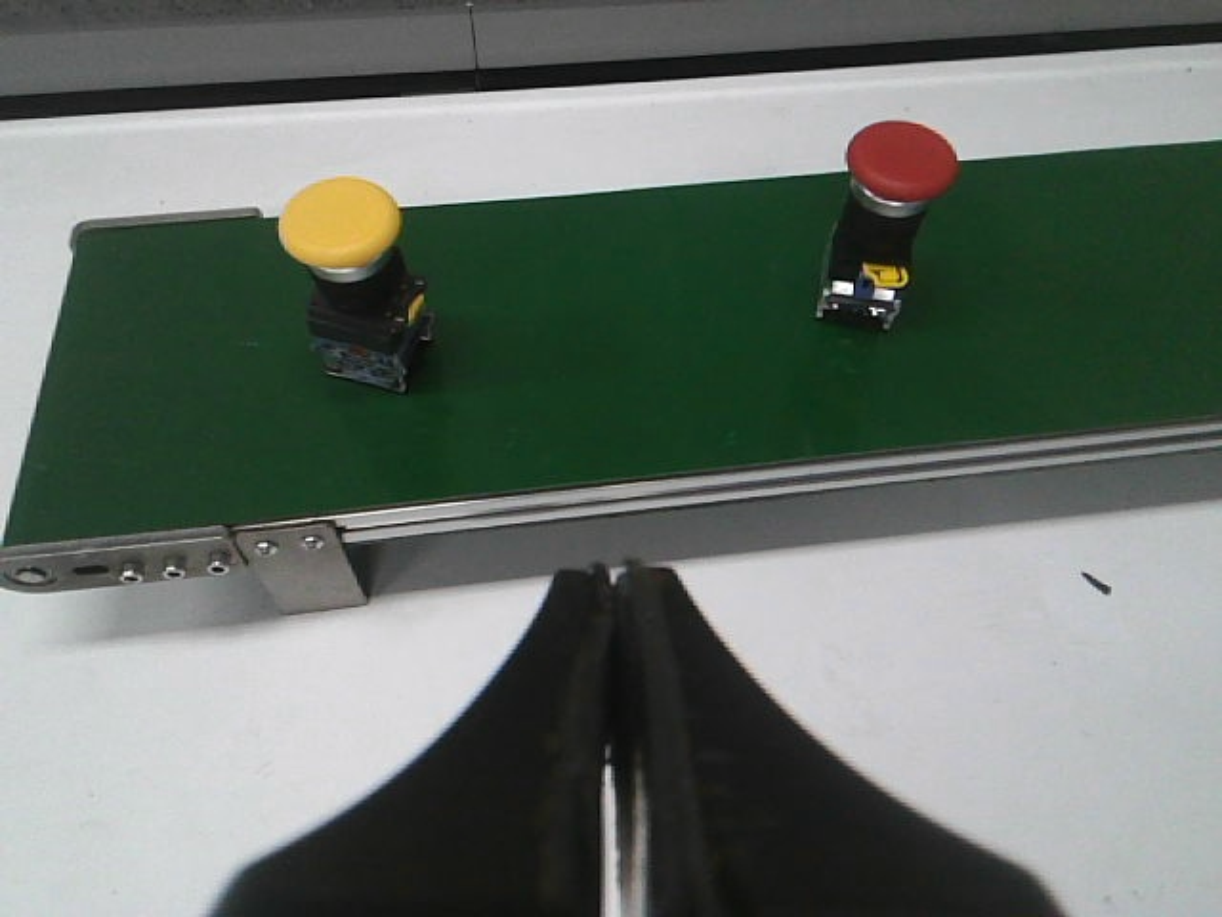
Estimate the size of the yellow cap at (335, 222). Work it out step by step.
Physical size ≈ 3.7 cm
Opposite edges: (279, 222), (400, 222)
Apparent size = 400 - 279 = 121 px
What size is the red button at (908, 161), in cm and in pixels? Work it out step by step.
Physical size ≈ 3.7 cm
Opposite edges: (848, 161), (957, 161)
Apparent size = 957 - 848 = 109 px
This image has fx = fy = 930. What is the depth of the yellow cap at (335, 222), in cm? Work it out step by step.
Distance = focal length × physical size / apparent size = 930 × 3.7 / 121 = 28.4 cm
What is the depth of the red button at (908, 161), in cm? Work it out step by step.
Distance = focal length × physical size / apparent size = 930 × 3.7 / 109 = 31.6 cm
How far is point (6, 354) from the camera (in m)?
0.444
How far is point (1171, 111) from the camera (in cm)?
56.5
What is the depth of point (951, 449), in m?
0.343
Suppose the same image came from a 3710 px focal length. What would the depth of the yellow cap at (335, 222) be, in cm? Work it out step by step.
Distance = focal length × physical size / apparent size = 3710 × 3.7 / 121 = 113.4 cm
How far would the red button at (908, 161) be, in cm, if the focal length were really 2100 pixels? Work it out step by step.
Distance = focal length × physical size / apparent size = 2100 × 3.7 / 109 = 71.3 cm
